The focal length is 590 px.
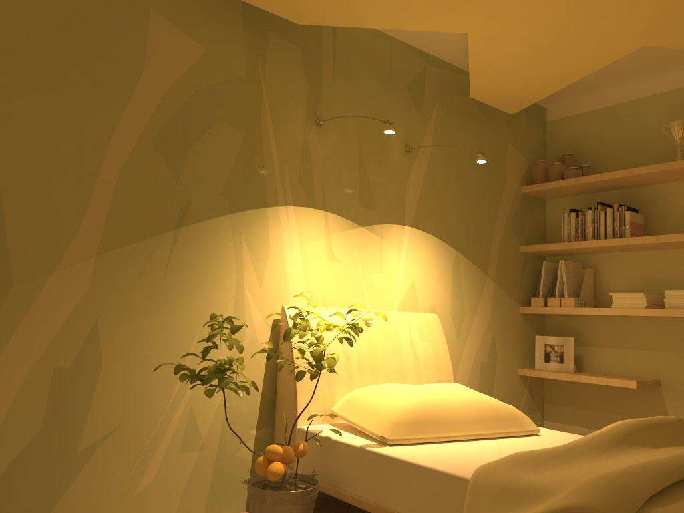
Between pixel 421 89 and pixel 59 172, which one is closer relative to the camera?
pixel 59 172

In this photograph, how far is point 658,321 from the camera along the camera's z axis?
348 cm

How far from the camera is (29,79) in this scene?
6.88 feet

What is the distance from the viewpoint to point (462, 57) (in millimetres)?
3483

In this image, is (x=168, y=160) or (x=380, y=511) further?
(x=168, y=160)

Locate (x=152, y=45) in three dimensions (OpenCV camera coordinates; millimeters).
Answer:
(-765, -854, 2392)

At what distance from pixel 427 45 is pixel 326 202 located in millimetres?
1170

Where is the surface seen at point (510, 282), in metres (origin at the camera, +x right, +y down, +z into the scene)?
(1.09, 0.17, 3.83)

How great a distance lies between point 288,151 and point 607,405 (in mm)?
2524

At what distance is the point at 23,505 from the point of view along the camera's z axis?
2.01 m

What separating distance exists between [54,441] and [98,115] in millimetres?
1195

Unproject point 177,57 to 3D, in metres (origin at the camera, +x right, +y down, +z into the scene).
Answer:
(-0.68, -0.83, 2.46)

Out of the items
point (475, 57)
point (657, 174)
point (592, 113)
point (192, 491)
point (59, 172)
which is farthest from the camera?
point (592, 113)

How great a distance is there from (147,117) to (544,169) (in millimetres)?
2618

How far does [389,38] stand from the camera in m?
3.25

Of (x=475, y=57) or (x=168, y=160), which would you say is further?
(x=475, y=57)

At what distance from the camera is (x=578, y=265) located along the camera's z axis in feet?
12.5

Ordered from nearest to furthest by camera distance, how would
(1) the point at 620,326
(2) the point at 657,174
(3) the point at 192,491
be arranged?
(3) the point at 192,491
(2) the point at 657,174
(1) the point at 620,326

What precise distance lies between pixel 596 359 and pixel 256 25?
9.29 feet

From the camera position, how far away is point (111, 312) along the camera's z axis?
223cm

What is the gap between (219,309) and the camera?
2515 millimetres

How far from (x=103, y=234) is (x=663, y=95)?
10.8 feet

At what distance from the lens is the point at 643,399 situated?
3502 millimetres
